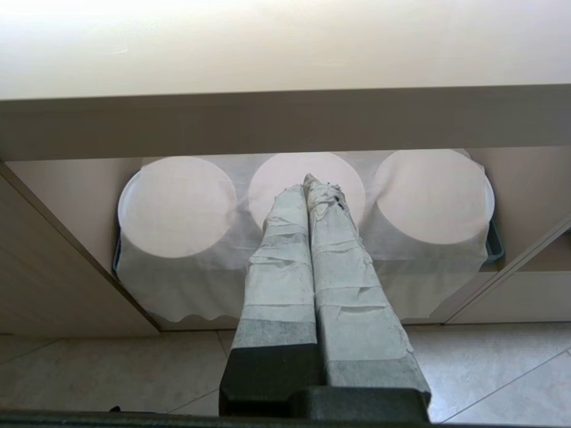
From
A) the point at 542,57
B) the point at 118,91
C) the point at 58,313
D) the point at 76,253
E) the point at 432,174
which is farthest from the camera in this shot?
the point at 58,313

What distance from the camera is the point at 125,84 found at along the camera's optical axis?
35.4cm

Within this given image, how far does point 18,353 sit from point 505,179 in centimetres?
134.2

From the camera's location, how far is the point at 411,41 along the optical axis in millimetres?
392

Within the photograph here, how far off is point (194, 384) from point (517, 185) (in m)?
0.919

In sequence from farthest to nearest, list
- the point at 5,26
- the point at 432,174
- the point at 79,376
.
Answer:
the point at 79,376, the point at 432,174, the point at 5,26

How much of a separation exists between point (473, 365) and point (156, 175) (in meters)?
0.984

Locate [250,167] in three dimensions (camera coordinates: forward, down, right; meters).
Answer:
(0.830, -0.100, -0.080)

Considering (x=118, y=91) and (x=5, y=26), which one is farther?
(x=5, y=26)

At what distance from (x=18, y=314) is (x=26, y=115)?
0.723 m

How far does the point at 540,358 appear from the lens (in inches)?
43.01

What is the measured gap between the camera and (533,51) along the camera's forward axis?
38.1 cm

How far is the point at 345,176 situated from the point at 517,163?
12.65 inches

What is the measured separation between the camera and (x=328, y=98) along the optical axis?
1.179 ft

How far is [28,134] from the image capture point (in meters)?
0.395

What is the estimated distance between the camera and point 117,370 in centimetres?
105.0

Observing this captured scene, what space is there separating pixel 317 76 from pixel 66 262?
1.789ft

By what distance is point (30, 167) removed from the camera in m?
0.492

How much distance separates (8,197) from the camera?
473mm

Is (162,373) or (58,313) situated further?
(162,373)

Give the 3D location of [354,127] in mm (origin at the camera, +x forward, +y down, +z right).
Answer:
(405, -91, 72)

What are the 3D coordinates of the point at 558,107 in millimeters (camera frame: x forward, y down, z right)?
(392, -109, 278)
